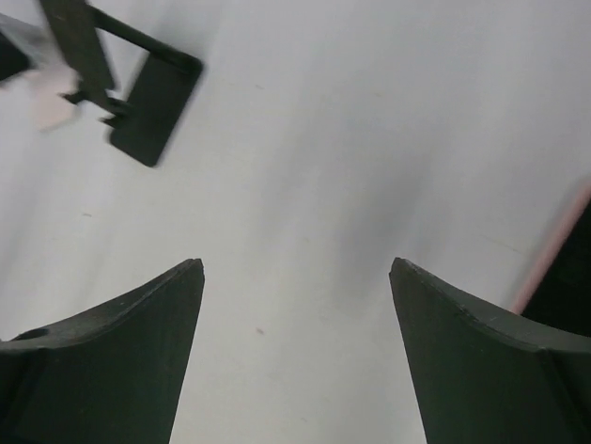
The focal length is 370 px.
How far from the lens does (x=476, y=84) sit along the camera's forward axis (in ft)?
0.891

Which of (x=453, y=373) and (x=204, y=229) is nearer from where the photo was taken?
(x=453, y=373)

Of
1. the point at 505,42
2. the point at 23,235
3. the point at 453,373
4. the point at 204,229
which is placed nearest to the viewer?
the point at 453,373

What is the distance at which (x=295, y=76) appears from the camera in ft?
1.053

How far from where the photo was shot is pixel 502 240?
0.842 ft

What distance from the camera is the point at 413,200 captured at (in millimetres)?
279

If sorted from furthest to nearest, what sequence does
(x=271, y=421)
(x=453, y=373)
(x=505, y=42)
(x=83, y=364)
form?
(x=271, y=421) → (x=505, y=42) → (x=453, y=373) → (x=83, y=364)

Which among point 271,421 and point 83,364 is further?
point 271,421

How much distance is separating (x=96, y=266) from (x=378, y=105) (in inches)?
12.36

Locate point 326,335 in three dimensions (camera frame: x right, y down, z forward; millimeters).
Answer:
(25, 90, 291)

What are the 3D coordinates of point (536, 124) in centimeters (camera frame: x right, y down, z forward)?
(17.0, -6.9, 25.6)

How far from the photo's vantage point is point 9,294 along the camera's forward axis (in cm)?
41.2

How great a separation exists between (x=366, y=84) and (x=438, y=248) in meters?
0.143

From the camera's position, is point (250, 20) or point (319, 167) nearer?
point (319, 167)

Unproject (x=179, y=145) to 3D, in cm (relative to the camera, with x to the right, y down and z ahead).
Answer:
(-11.1, -7.4, 35.4)

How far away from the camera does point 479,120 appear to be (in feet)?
0.881

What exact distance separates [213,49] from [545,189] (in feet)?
1.005

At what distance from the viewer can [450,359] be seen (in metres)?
0.090

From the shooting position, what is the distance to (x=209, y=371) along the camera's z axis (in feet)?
1.057

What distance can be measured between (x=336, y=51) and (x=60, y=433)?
315 mm

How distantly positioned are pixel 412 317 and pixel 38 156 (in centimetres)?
45.7

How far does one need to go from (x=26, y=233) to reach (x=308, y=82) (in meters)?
0.354

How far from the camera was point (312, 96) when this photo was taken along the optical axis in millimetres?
314
